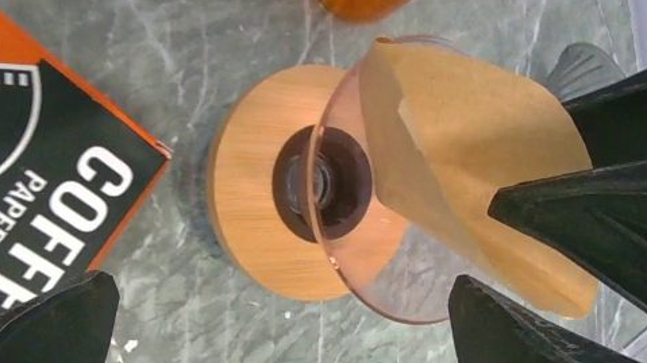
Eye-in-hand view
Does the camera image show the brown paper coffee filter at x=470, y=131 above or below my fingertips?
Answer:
above
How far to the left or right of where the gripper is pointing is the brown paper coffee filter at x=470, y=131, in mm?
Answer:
right: 63 millimeters
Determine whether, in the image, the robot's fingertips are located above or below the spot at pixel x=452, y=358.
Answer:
above
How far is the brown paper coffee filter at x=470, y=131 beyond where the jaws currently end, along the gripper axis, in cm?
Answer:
approximately 6.9 centimeters
